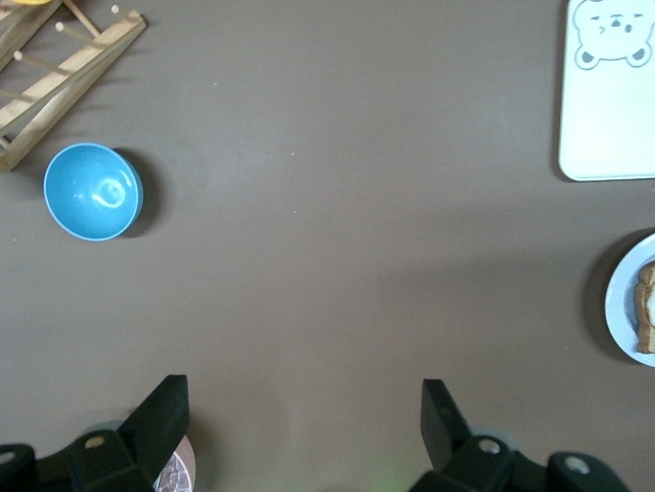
Q1. How far from the camera would you say the surface at <588, 356> is? Tell me briefly.
A1. I'd estimate 625mm.

Q2. what depth is the surface at <333, 450> at
Tell me briefly.
A2. The depth is 659mm.

Q3. The surface at <99, 302> is less than 300mm from camera, true? Yes or no?
A3. no

Q4. How far is the surface at <241, 435> from where the picture was taken? Tell me briefly.
A4. Roughly 657mm from the viewpoint.

Q5. How far from the camera would you say the surface at <518, 287> is? Tell me briefly.
A5. Maybe 609mm.

